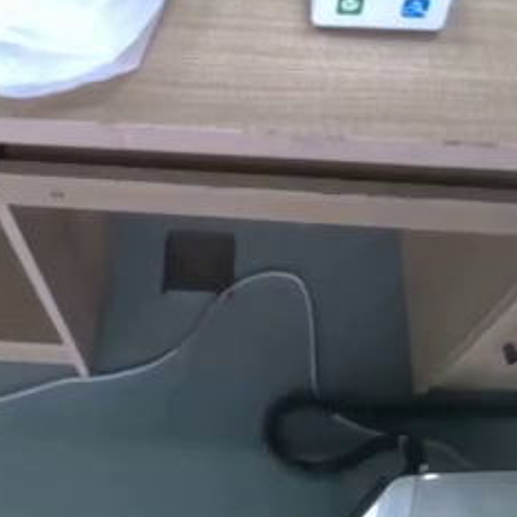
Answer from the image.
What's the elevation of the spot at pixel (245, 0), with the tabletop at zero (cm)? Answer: 0.0 cm
